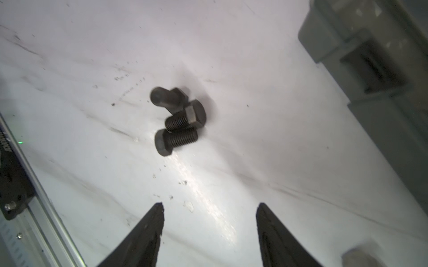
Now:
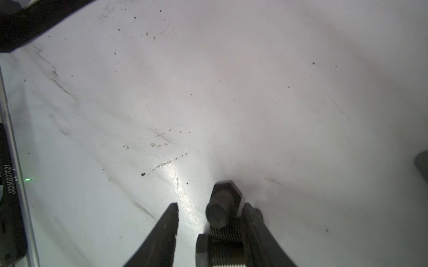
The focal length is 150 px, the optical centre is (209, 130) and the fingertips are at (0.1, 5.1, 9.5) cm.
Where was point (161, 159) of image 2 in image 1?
[125, 88]
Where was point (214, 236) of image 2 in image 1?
[168, 128]
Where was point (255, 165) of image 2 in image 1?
[195, 73]
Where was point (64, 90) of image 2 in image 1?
[29, 51]
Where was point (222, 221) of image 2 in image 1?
[162, 102]
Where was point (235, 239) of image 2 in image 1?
[182, 124]
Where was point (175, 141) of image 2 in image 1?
[133, 71]
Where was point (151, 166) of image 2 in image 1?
[118, 96]
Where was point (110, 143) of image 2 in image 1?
[81, 87]
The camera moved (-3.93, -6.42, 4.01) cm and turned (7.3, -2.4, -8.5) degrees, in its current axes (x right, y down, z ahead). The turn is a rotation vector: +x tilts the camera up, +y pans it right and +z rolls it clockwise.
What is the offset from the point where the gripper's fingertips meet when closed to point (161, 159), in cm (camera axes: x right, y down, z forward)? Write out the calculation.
Match in image 1: (125, 88)
Lens distortion: small, but non-square pixels can throw off triangulation
Depth by eye ≈ 15.0 cm
Right of the camera = (x - centre x) × depth / focal length = (161 - 209) × 15.0 / 150 = -4.8 cm
Down from the camera = (y - centre y) × depth / focal length = (159 - 130) × 15.0 / 150 = 2.9 cm
From the fingertips = (right, down, depth) - fingertips = (-4.8, 2.9, 15.0) - (0.1, 5.1, 9.5) = (-4.9, -2.2, 5.5) cm
Would the fingertips close on that exact spot? no
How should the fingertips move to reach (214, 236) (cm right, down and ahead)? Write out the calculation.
Match in image 1: (168, 128)
Lens distortion: small
With the camera's turn undone = (168, 128) rotated by (-7.3, 2.4, 8.5) degrees = (174, 141)
Disparity in y = 141 - 236 = -95 px
Pixels from centre = 141 - 130 = 11 px
Depth = (focal length × move down - pixels from centre × move ahead) / disparity = (150 × (-6.42) - 11 × 4.01) / (-95) = (-963 - 44.11) / (-95) = -1007.11 / (-95) = 10.6 cm
Right of the camera ≈ 0.3 cm
Down from the camera ≈ 7.1 cm
From the fingertips = (right, down, depth) - fingertips = (0.3, 7.1, 10.6) - (0.1, 5.1, 9.5) = (0.2, 2.0, 1.1) cm
Would the fingertips close on that exact spot? no
